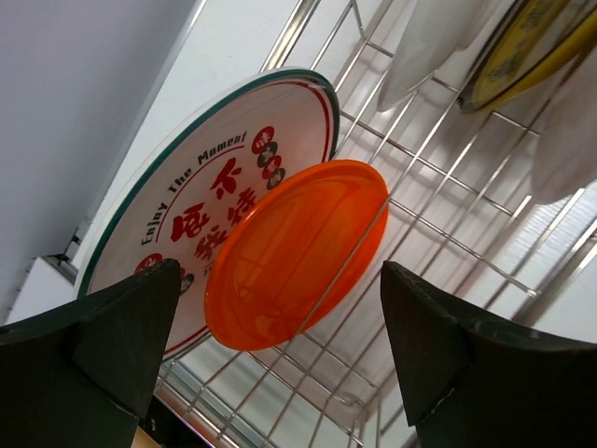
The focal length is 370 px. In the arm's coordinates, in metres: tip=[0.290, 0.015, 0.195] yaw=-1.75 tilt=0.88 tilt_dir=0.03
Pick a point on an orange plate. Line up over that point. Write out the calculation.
Orange plate: pixel (278, 261)
Going straight down, the gripper lands at: (323, 246)
Offset right in the picture ~ -0.024 m
Offset up in the picture ~ -0.007 m
Picture right, in the arm's axes = (cos(yaw), sin(yaw)) = (cos(-1.75), sin(-1.75)) = (-0.178, -0.984)
Picture up, in the arm's axes = (-sin(yaw), cos(yaw)) = (0.984, -0.178)
Move = offset right * picture right + offset up * picture up = -0.024 * (-0.178, -0.984) + (-0.007) * (0.984, -0.178) = (-0.003, 0.025) m
New position = tip + move = (0.290, 0.015) + (-0.003, 0.025) = (0.287, 0.040) m
Length of the move = sqrt((-0.003)**2 + 0.025**2) = 0.025 m
Lined up before the move (within 0.02 m)? 0.025 >= 0.02, so no
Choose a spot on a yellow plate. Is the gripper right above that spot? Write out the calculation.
Yellow plate: pixel (539, 35)
Going straight down, the gripper lands at: (323, 246)
Offset right in the picture ~ 0.137 m
Offset up in the picture ~ 0.138 m
Picture right, in the arm's axes = (cos(yaw), sin(yaw)) = (cos(-1.75), sin(-1.75)) = (-0.178, -0.984)
Picture up, in the arm's axes = (-sin(yaw), cos(yaw)) = (0.984, -0.178)
Move = offset right * picture right + offset up * picture up = 0.137 * (-0.178, -0.984) + 0.138 * (0.984, -0.178) = (0.111, -0.159) m
New position = tip + move = (0.290, 0.015) + (0.111, -0.159) = (0.401, -0.144) m
Length of the move = sqrt(0.111**2 + (-0.159)**2) = 0.194 m
Lined up (within 0.02 m)? 0.194 >= 0.02, so no
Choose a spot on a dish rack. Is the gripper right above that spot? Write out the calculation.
Dish rack: pixel (467, 228)
Going straight down, the gripper lands at: (323, 246)
Offset right in the picture ~ 0.106 m
Offset up in the picture ~ 0.012 m
Picture right, in the arm's axes = (cos(yaw), sin(yaw)) = (cos(-1.75), sin(-1.75)) = (-0.178, -0.984)
Picture up, in the arm's axes = (-sin(yaw), cos(yaw)) = (0.984, -0.178)
Move = offset right * picture right + offset up * picture up = 0.106 * (-0.178, -0.984) + 0.012 * (0.984, -0.178) = (-0.007, -0.106) m
New position = tip + move = (0.290, 0.015) + (-0.007, -0.106) = (0.283, -0.091) m
Length of the move = sqrt((-0.007)**2 + (-0.106)**2) = 0.106 m
Lined up (within 0.02 m)? 0.106 >= 0.02, so no
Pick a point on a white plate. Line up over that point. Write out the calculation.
White plate: pixel (268, 130)
Going straight down, the gripper lands at: (323, 246)
Offset right in the picture ~ -0.023 m
Offset up in the picture ~ 0.070 m
Picture right, in the arm's axes = (cos(yaw), sin(yaw)) = (cos(-1.75), sin(-1.75)) = (-0.178, -0.984)
Picture up, in the arm's axes = (-sin(yaw), cos(yaw)) = (0.984, -0.178)
Move = offset right * picture right + offset up * picture up = -0.023 * (-0.178, -0.984) + 0.070 * (0.984, -0.178) = (0.073, 0.010) m
New position = tip + move = (0.290, 0.015) + (0.073, 0.010) = (0.363, 0.025) m
Length of the move = sqrt(0.073**2 + 0.010**2) = 0.074 m
Lined up before the move (within 0.02 m)? 0.074 >= 0.02, so no
